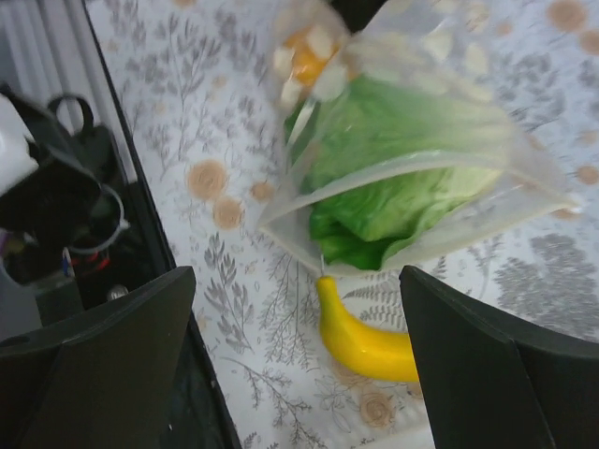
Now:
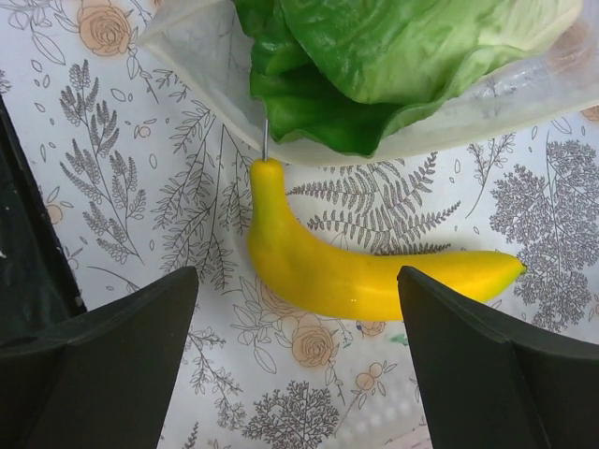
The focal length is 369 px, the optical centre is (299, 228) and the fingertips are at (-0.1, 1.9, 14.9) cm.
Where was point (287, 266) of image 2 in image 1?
[347, 343]
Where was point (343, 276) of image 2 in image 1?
[384, 348]
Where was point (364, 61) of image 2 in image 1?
[368, 220]
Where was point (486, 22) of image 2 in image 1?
[436, 190]
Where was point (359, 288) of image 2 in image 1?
[398, 354]
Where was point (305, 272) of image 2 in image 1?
[358, 347]
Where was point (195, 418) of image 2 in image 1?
out of view
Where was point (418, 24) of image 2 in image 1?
[395, 198]
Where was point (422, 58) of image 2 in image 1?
[401, 213]
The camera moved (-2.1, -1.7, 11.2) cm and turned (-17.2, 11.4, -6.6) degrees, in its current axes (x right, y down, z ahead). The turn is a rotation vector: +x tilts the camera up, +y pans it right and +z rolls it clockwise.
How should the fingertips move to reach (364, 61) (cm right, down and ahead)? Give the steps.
Match in image 1: (368, 220)
Lens distortion: small
Without the rotation = (368, 220) rotated by (17.2, -11.4, 6.6) degrees = (302, 110)
Disparity in x = 302 - 364 = -62 px
Pixels from centre = 302 - 299 = 3 px
Depth = (focal length * move right - pixels from centre * move ahead) / disparity = (369 * (-2.1) - 3 * 11.2) / (-62) = (-774.9 - 33.6) / (-62) = -808.5 / (-62) = 13.0 cm
Right of the camera = (x - centre x) * depth / focal length = (364 - 299) * 13.0 / 369 = 2.3 cm
Down from the camera = (y - centre y) * depth / focal length = (61 - 228) * 13.0 / 369 = -5.9 cm
From the fingertips = (right, down, depth) - fingertips = (2.3, -5.9, 13.0) - (-0.1, 1.9, 14.9) = (2.4, -7.8, -1.9) cm
Would the fingertips close on that exact spot? no
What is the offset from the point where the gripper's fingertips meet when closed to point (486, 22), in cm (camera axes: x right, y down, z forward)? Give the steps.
Match in image 1: (436, 190)
Lens distortion: small
Without the rotation = (436, 190) rotated by (17.2, -11.4, 6.6) degrees = (374, 89)
Disparity in x = 374 - 486 = -112 px
Pixels from centre = 374 - 299 = 75 px
Depth = (focal length * move right - pixels from centre * move ahead) / disparity = (369 * (-2.1) - 75 * 11.2) / (-112) = (-774.9 - 840) / (-112) = -1614.9 / (-112) = 14.4 cm
Right of the camera = (x - centre x) * depth / focal length = (486 - 299) * 14.4 / 369 = 7.3 cm
Down from the camera = (y - centre y) * depth / focal length = (22 - 228) * 14.4 / 369 = -8.0 cm
From the fingertips = (right, down, depth) - fingertips = (7.3, -8.0, 14.4) - (-0.1, 1.9, 14.9) = (7.4, -9.9, -0.5) cm
Would the fingertips close on that exact spot? no
